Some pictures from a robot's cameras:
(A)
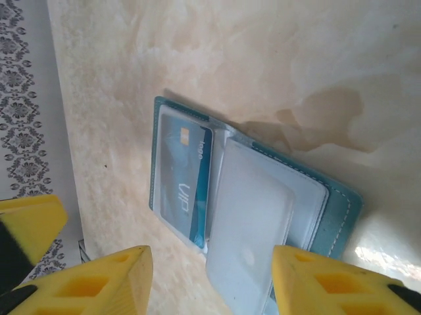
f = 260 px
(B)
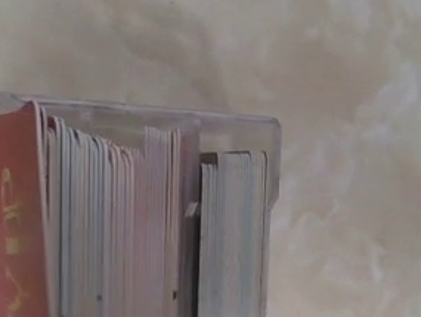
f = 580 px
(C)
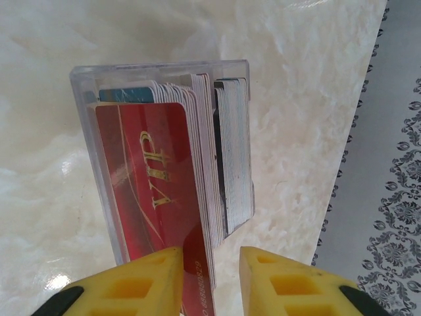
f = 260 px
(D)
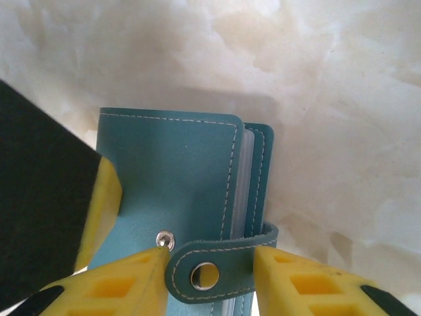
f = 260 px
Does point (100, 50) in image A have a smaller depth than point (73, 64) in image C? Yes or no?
No
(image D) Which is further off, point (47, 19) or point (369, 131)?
point (47, 19)
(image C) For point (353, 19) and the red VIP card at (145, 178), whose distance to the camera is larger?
point (353, 19)
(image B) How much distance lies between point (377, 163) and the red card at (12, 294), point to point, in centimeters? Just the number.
20.0
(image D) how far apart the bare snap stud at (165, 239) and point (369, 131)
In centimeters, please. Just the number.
9.2
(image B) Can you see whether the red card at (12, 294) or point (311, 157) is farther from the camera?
point (311, 157)
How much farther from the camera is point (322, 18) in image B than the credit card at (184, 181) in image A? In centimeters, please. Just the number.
6.7
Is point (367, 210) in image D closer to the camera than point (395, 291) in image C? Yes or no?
Yes
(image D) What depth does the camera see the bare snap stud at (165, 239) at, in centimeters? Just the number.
10.4
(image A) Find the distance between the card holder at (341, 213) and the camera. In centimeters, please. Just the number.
9.7
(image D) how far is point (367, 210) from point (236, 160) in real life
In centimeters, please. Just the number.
5.9
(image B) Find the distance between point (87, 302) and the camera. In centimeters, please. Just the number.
10.1
